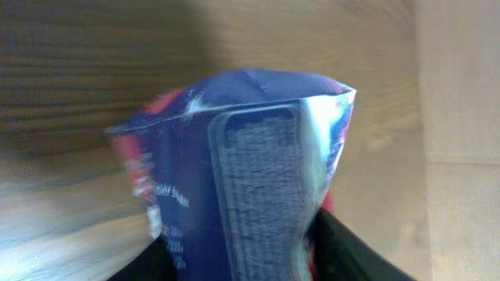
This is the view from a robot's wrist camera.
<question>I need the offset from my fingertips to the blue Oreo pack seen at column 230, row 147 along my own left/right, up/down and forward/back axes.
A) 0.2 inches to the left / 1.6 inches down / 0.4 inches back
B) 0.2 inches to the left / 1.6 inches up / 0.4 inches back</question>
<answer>B)</answer>
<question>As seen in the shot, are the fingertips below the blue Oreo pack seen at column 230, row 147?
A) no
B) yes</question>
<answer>B)</answer>
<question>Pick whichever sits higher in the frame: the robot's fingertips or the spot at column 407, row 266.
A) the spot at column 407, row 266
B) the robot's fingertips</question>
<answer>B)</answer>
